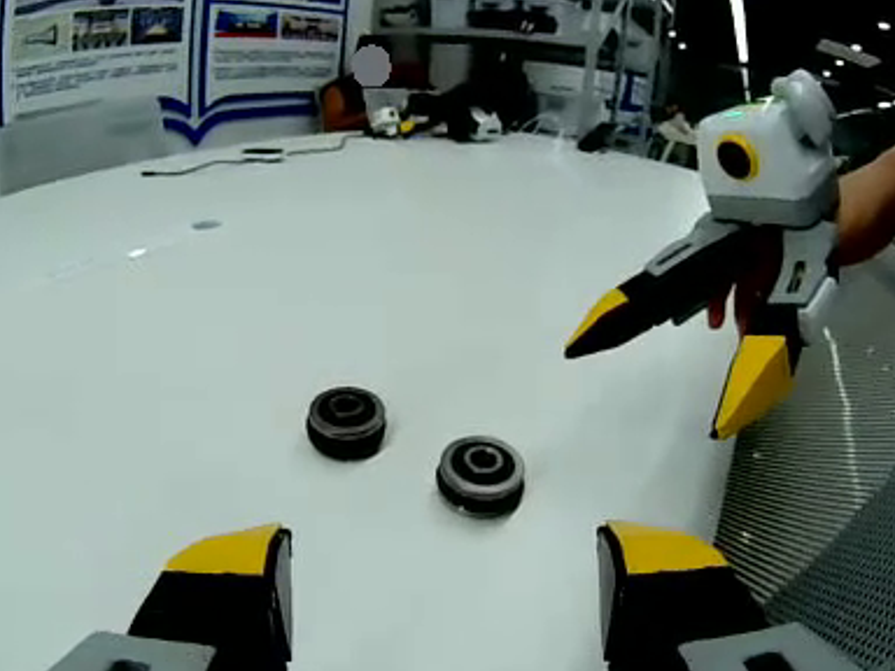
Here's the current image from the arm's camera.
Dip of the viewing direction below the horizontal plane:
30°
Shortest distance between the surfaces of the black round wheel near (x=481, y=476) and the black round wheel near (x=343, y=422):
36 mm
